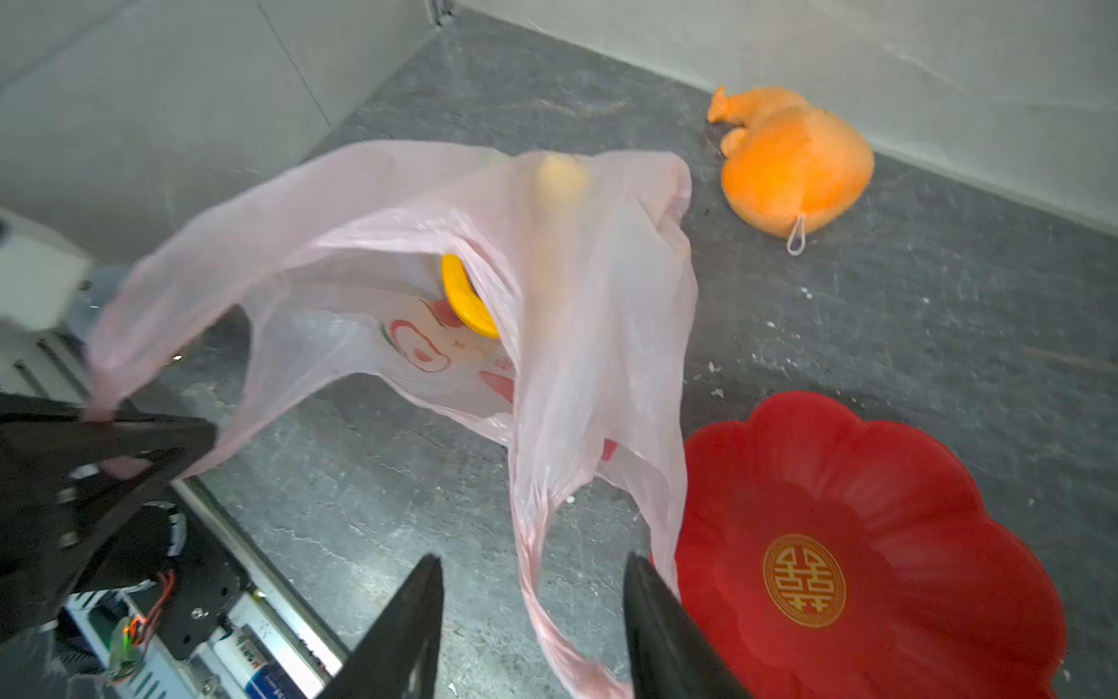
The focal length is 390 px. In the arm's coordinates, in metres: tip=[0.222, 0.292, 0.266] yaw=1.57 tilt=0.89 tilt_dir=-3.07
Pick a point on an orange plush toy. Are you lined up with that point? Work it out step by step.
Orange plush toy: at (798, 170)
Going straight down, the gripper lands at: (559, 545)
Gap right in the picture ≈ 0.229 m
Gap up in the picture ≈ 0.287 m
Picture right, in the arm's axes = (cos(yaw), sin(yaw)) = (cos(1.57), sin(1.57)) = (0.001, 1.000)
Picture up, in the arm's axes = (-sin(yaw), cos(yaw)) = (-1.000, 0.001)
Move = gap right · picture right + gap up · picture up = 0.229 · (0.001, 1.000) + 0.287 · (-1.000, 0.001) = (-0.287, 0.229) m
Goal = tip + move = (0.222, 0.292) + (-0.287, 0.229) = (-0.065, 0.521) m
Distance to move = √((-0.287)² + 0.229²) = 0.367 m
Lined up (within 0.02 m)? 0.367 ≥ 0.02, so no
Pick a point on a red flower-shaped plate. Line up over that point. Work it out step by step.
Red flower-shaped plate: at (859, 586)
Going straight down, the gripper lands at: (559, 545)
Gap right in the picture ≈ 0.235 m
Gap up in the picture ≈ -0.029 m
Picture right, in the arm's axes = (cos(yaw), sin(yaw)) = (cos(1.57), sin(1.57)) = (0.001, 1.000)
Picture up, in the arm's axes = (-sin(yaw), cos(yaw)) = (-1.000, 0.001)
Move = gap right · picture right + gap up · picture up = 0.235 · (0.001, 1.000) + (-0.029) · (-1.000, 0.001) = (0.029, 0.235) m
Goal = tip + move = (0.222, 0.292) + (0.029, 0.235) = (0.251, 0.527) m
Distance to move = √(0.029² + 0.235²) = 0.237 m
Lined up before the move (within 0.02 m)? 0.237 ≥ 0.02, so no
